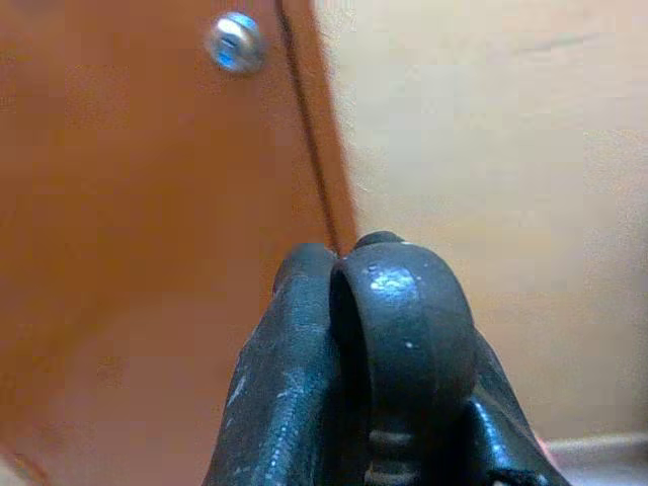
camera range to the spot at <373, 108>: 48 cm
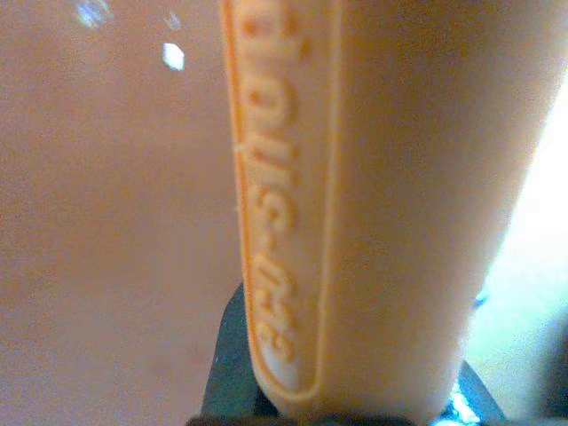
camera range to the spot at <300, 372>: 7 cm
